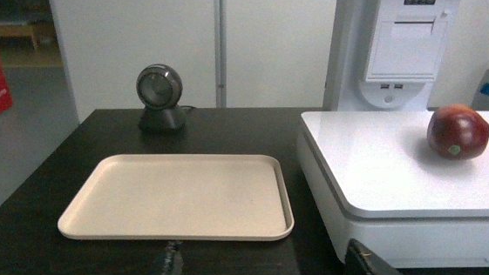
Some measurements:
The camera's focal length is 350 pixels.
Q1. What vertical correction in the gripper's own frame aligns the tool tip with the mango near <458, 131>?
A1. down: 82 mm

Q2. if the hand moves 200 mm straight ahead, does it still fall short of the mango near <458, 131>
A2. yes

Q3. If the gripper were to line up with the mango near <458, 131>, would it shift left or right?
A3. right

